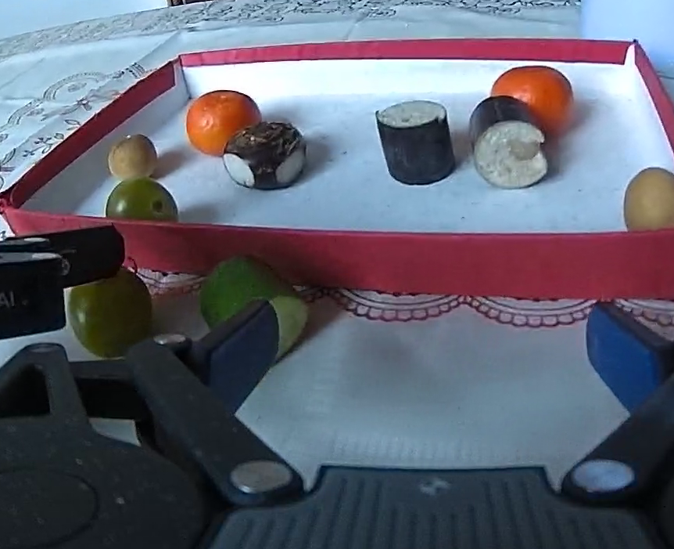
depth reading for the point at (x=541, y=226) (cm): 23.2
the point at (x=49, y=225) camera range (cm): 24.9
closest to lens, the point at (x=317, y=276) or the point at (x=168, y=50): point at (x=317, y=276)
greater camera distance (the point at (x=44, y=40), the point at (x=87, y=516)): point at (x=44, y=40)
